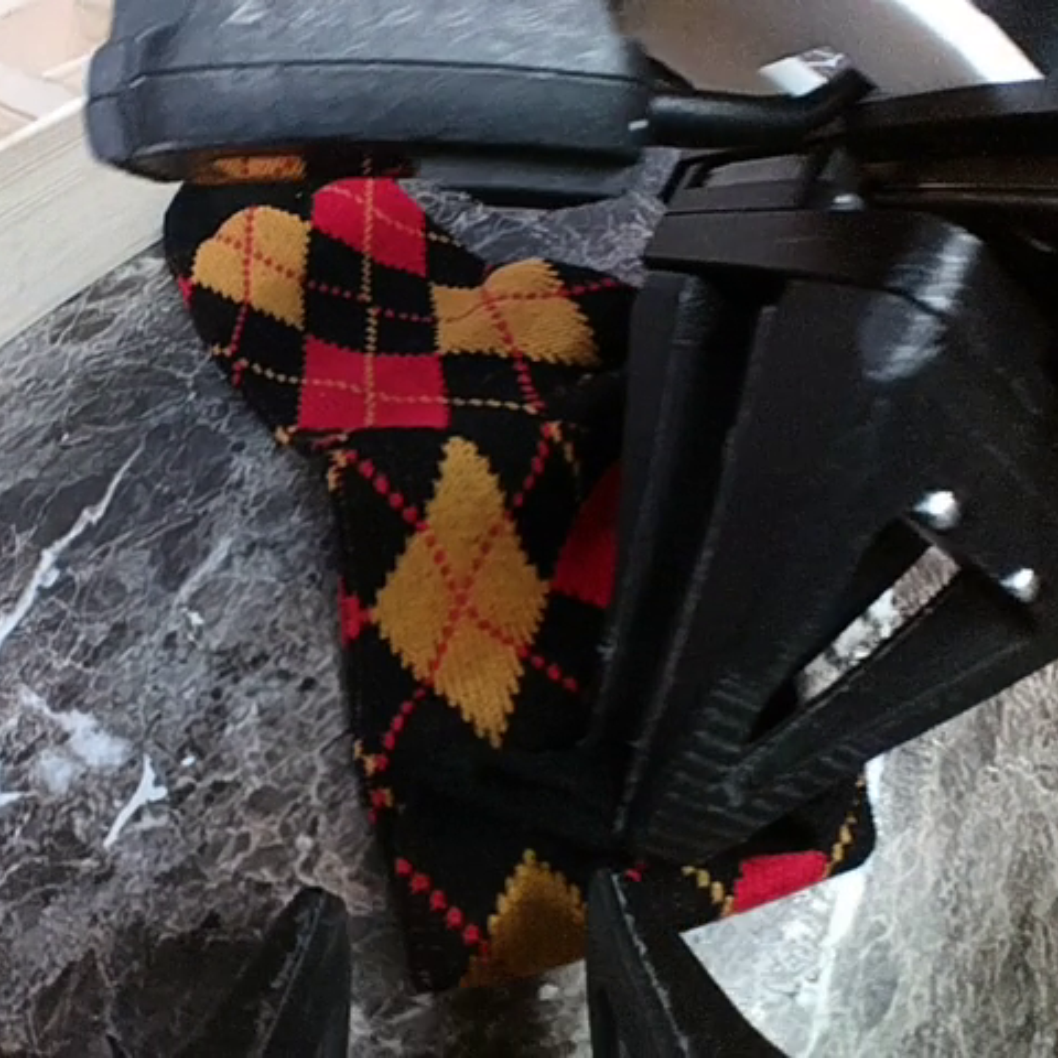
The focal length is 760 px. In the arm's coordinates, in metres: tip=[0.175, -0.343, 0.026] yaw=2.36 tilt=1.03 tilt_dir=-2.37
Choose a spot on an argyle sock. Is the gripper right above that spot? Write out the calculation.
Argyle sock: at (452, 384)
Going straight down, the gripper lands at: (465, 935)
Gap right in the image ≈ -0.001 m
Gap up in the image ≈ 0.109 m
Image right, in the arm's axes = (cos(yaw), sin(yaw)) = (cos(2.36), sin(2.36)) = (-0.710, 0.704)
Image up, in the arm's axes = (-sin(yaw), cos(yaw)) = (-0.704, -0.710)
Move = gap right × image right + gap up × image up = -0.001 × (-0.710, 0.704) + 0.109 × (-0.704, -0.710) = (-0.076, -0.078) m
Goal = tip + move = (0.175, -0.343) + (-0.076, -0.078) = (0.099, -0.421) m
Distance to move = √((-0.076)² + (-0.078)²) = 0.109 m
Lined up (within 0.02 m)? 0.109 ≥ 0.02, so no
